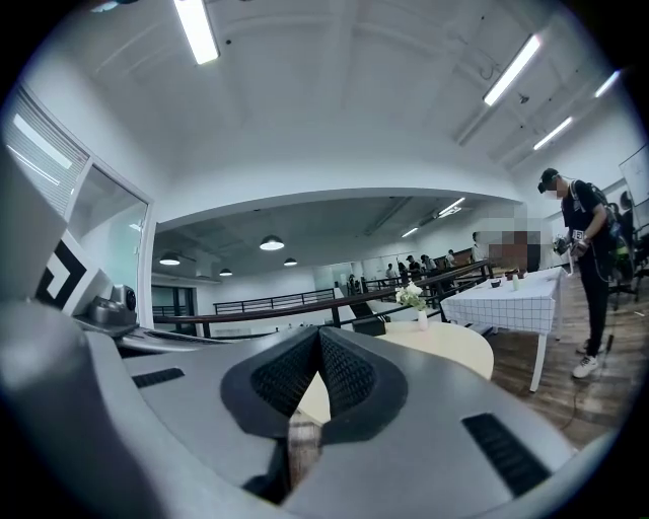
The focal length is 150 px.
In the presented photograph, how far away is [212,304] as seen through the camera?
5.079 metres

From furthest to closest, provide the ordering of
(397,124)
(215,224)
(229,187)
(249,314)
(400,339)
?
(215,224), (397,124), (229,187), (249,314), (400,339)

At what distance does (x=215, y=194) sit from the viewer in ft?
4.631

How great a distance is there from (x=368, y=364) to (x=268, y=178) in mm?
1774

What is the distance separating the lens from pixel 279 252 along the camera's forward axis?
5.376 meters

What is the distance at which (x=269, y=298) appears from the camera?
207.06 inches

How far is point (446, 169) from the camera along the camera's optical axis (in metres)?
1.864

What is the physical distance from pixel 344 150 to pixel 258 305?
5518mm

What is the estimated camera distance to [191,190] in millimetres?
1391

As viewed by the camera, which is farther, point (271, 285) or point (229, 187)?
point (271, 285)

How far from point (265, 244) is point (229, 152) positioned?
1714mm

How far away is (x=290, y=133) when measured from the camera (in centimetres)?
161.2

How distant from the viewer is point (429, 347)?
575 millimetres

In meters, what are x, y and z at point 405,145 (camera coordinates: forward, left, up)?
(1.832, -1.230, 1.630)

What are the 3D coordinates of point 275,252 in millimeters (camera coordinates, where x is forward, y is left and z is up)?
(5368, 1689, 71)

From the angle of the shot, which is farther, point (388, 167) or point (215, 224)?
point (215, 224)

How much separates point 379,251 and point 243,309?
552.2 centimetres
